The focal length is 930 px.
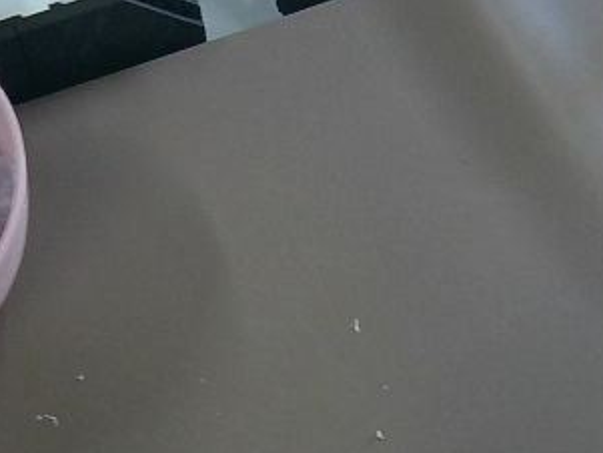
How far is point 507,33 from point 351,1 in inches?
3.74

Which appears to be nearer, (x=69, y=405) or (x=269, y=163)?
(x=69, y=405)

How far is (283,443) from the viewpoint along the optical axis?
46.0 centimetres

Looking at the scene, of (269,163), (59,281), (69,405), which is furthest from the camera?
(269,163)

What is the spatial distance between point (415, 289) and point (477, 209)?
60 mm

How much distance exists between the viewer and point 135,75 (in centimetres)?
55.8

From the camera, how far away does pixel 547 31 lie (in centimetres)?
57.7

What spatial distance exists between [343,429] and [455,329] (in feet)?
0.26

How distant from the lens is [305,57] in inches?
22.29

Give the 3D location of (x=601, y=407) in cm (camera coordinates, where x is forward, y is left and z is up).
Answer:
(47.3, -15.2, -9.2)

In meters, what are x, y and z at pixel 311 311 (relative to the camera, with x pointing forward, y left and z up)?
(0.492, -0.005, -0.045)

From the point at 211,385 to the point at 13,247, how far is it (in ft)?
0.42

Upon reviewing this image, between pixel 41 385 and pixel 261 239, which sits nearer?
pixel 41 385

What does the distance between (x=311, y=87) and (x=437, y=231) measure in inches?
4.56

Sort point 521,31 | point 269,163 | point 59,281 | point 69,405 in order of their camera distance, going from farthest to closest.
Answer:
1. point 521,31
2. point 269,163
3. point 59,281
4. point 69,405

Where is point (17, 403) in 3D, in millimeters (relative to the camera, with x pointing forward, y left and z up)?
(465, 146, -91)

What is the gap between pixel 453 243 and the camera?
51.3cm

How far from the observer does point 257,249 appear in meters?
0.51

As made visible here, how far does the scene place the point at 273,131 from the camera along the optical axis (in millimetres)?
543

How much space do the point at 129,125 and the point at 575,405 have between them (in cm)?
29.0

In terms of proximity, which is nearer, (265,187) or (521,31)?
(265,187)

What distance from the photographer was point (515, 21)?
1.904 feet

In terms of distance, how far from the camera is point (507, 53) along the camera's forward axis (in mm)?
570
